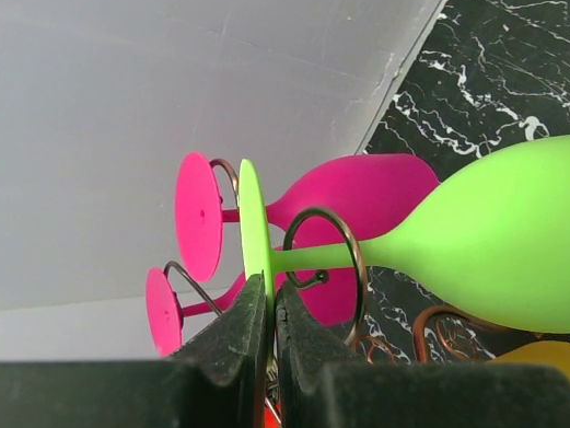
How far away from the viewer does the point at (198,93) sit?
498 mm
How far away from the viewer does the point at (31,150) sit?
454 mm
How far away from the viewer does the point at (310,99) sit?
563 mm
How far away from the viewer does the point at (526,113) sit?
430 mm
